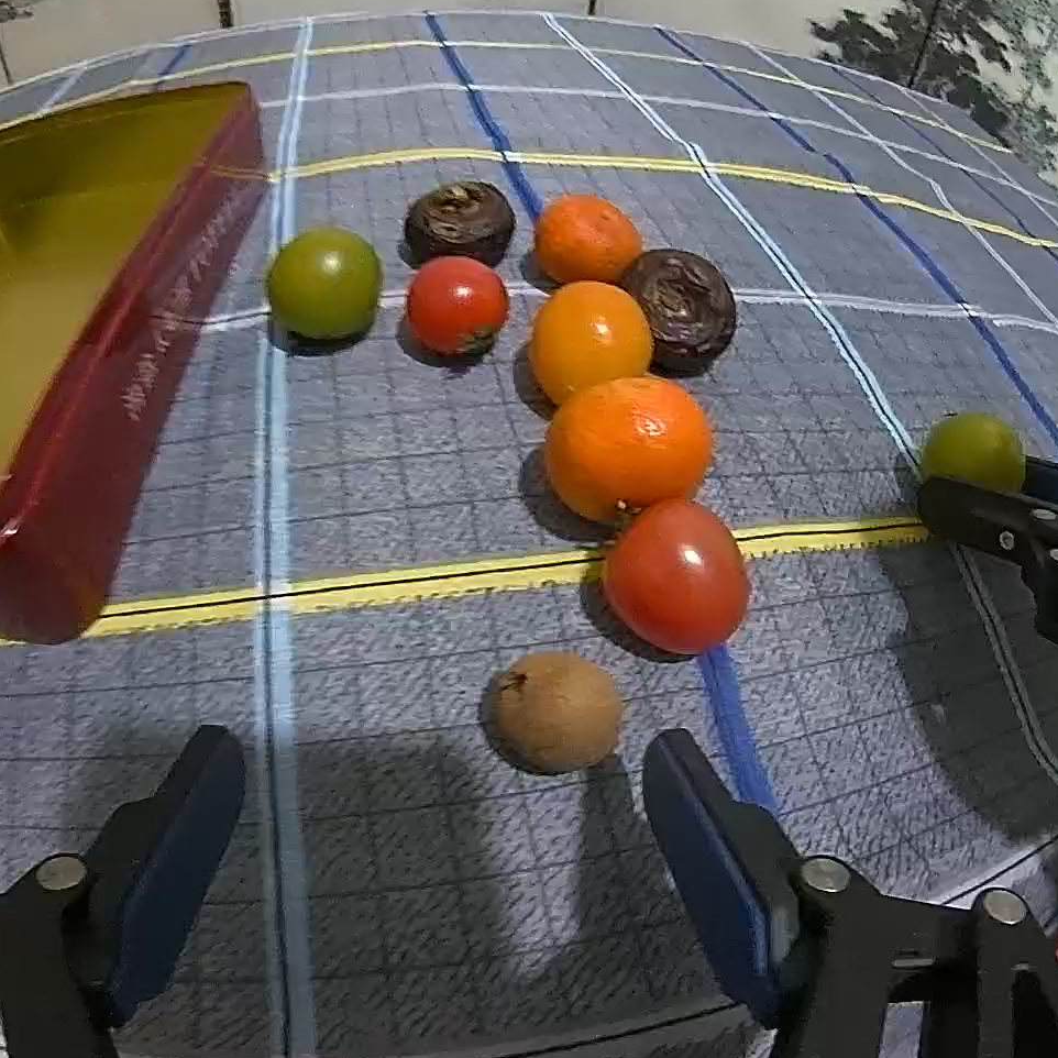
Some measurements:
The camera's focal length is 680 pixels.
Rotate this picture by 180°. Which side is the green tomato at column 326, row 276 on relative to the small tan fruit at column 551, row 703, right or left?
Right
If the two vertical halves of the frame changed places, would the green tomato at column 326, row 276 be found to the left of the centre line?
No
